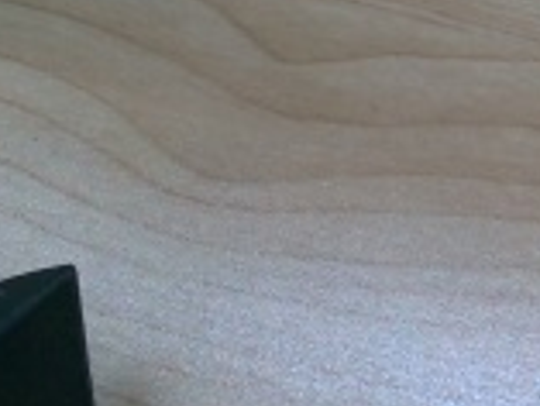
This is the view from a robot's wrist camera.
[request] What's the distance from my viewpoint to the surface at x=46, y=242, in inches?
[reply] around 5.0 in
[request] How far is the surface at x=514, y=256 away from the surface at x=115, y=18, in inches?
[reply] around 3.5 in
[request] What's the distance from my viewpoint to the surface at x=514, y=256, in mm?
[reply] around 116 mm
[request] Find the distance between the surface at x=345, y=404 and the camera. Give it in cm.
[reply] around 10.8 cm
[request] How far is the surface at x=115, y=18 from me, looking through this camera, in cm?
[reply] around 15.2 cm
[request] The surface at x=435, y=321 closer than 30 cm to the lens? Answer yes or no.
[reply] yes
